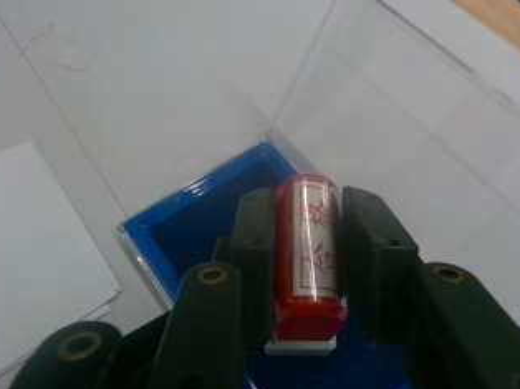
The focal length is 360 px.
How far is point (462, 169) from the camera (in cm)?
21.2
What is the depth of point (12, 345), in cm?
14.7
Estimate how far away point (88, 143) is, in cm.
19.8
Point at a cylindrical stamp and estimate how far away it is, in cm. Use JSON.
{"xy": [308, 303], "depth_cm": 8.4}
